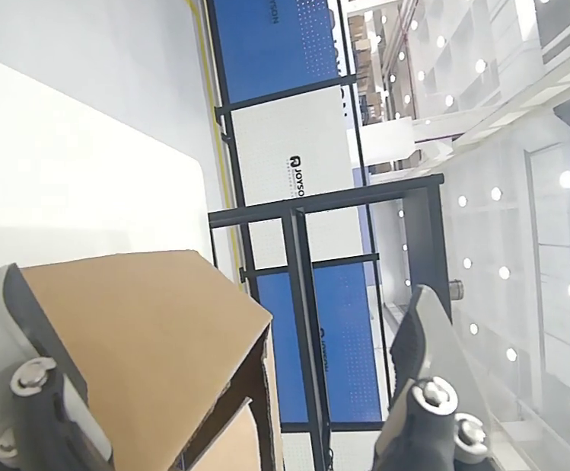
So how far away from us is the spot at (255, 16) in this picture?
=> About 3.04 meters.
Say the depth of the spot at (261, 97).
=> About 3.09 meters.
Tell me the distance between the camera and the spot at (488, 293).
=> About 5.96 meters.
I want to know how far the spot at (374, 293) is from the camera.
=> About 3.07 meters.
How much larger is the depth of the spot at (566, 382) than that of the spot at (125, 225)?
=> About 4.40 meters.
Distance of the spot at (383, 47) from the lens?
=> About 5.75 meters.
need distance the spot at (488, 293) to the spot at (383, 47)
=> About 4.03 meters.
